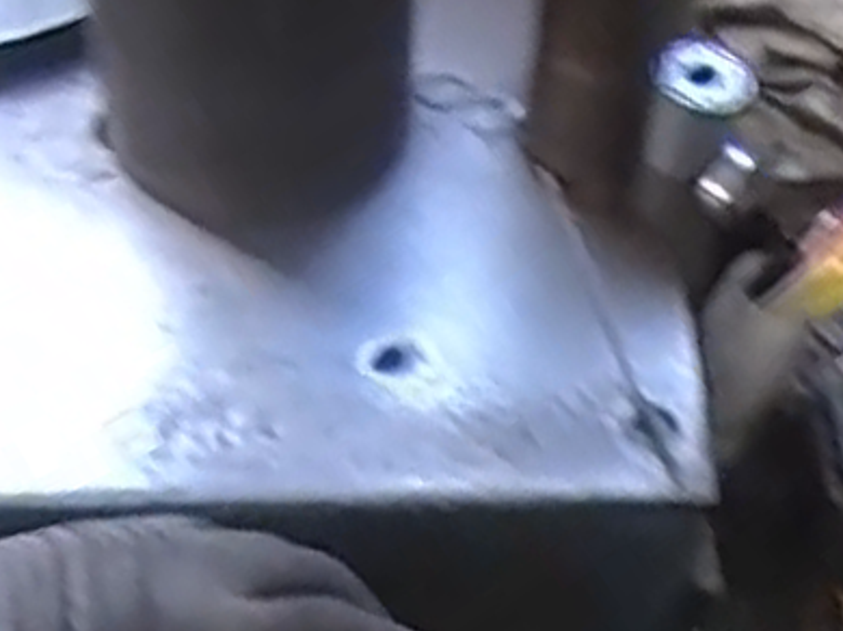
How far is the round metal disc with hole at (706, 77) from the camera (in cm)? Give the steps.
Edges: (654, 79), (757, 79)
Physical size ≈ 4.1 cm
Size in the image = 757 − 654 = 103 px
Focal length ≈ 1520 px
Distance = focal length × physical size / size in the image = 1520 × 4.1 / 103 = 60.5 cm
